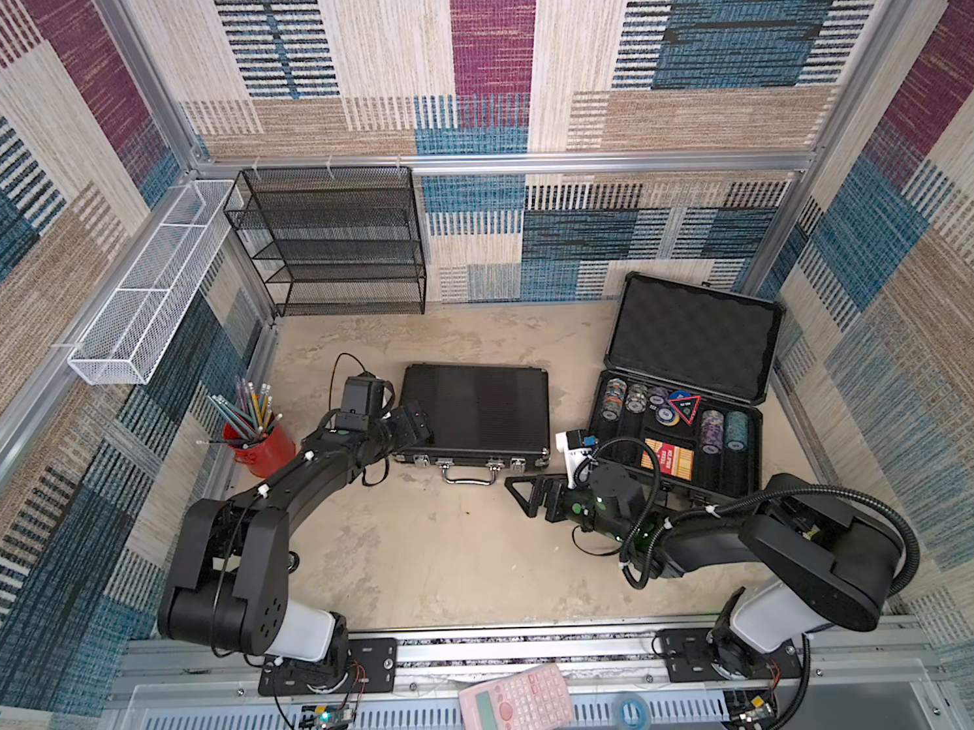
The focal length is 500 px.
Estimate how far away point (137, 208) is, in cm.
81.2
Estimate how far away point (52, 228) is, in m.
0.649
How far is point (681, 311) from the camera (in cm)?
103.8
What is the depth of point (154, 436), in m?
0.841
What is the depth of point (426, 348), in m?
1.158
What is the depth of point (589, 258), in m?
1.179
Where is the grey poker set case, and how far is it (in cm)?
(683, 382), 101.2 cm
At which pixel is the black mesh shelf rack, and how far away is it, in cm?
(323, 241), 111.6 cm
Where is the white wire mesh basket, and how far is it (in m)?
(128, 340), 0.717 m
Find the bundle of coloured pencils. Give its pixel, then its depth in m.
(250, 415), 0.899 m
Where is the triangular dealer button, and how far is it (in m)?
(686, 407), 1.000 m
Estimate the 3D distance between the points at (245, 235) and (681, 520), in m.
1.026
